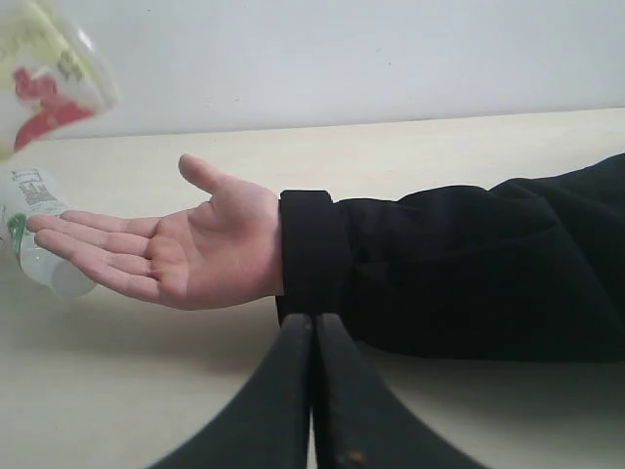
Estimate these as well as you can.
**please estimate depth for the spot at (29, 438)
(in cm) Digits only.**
31

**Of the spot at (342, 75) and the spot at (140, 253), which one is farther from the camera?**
spot at (342, 75)

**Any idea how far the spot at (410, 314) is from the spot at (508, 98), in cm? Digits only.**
50

